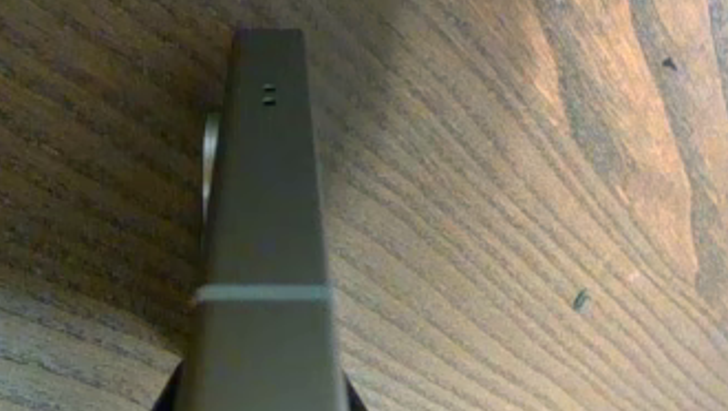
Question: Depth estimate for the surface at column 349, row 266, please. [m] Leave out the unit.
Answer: 0.117

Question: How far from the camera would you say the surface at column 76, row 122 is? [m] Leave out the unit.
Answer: 0.078

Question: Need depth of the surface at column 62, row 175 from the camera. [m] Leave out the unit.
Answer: 0.080

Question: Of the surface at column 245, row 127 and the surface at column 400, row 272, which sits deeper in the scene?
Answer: surface at column 400, row 272

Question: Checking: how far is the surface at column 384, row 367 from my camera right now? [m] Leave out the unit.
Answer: 0.136

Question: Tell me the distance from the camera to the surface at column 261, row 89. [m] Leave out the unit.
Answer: 0.076

